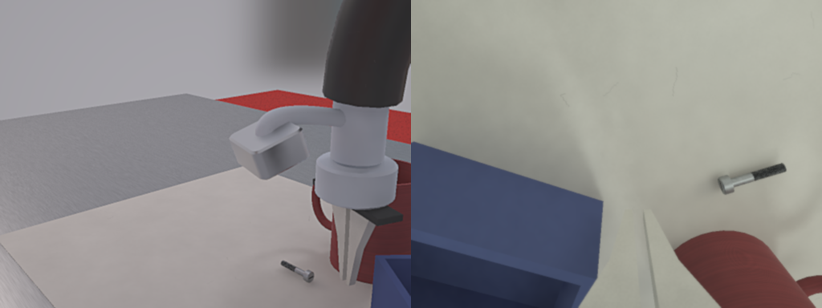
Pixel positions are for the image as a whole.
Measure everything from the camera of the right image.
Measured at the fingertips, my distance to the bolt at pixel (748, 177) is 0.07 m.
